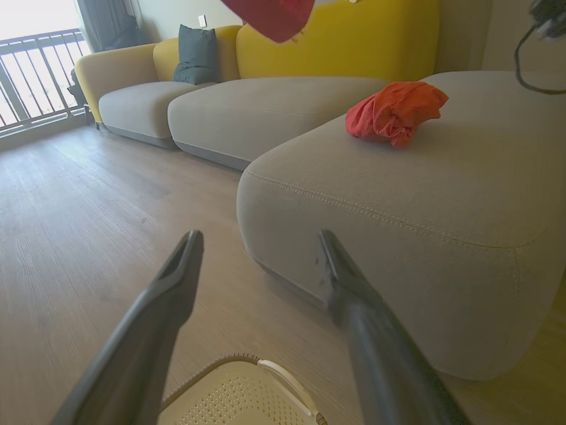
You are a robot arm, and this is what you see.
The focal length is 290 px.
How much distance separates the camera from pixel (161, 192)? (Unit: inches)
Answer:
~52.8 inches.
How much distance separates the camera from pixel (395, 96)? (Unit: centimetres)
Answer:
~47.6 centimetres.
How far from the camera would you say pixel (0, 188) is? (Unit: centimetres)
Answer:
~166.5 centimetres.
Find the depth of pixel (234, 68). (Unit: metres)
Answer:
~1.815 metres.
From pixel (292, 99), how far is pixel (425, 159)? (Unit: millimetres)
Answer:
~663 millimetres.
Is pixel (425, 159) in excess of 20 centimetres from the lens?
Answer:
Yes.
